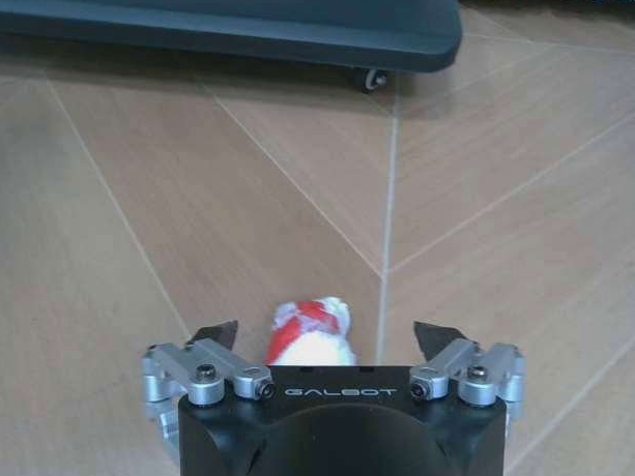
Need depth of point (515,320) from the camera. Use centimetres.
Around 29.6 centimetres.

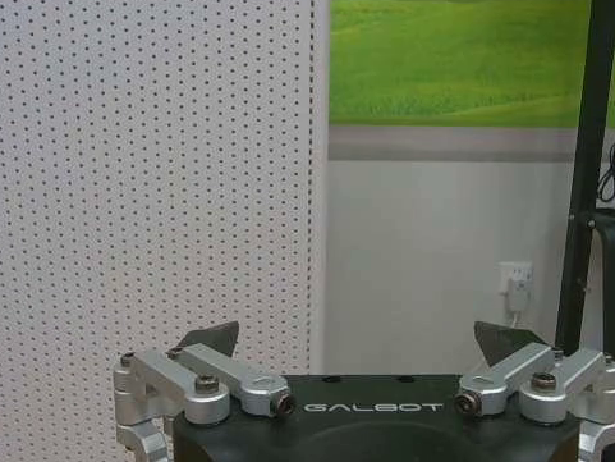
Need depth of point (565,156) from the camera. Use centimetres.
Around 120.9 centimetres.

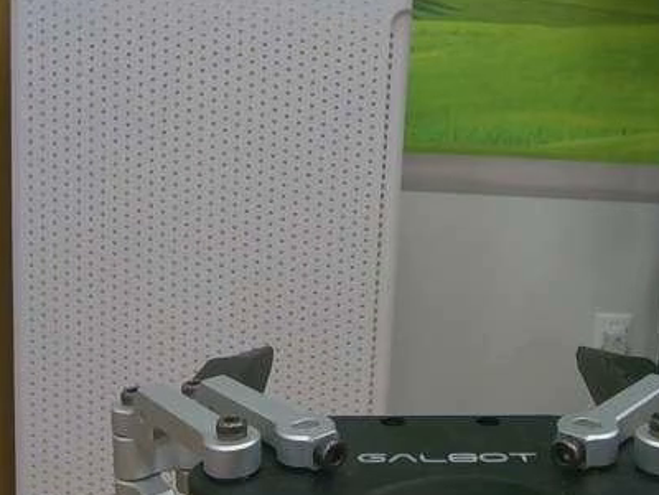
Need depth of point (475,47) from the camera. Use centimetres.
Around 135.1 centimetres.

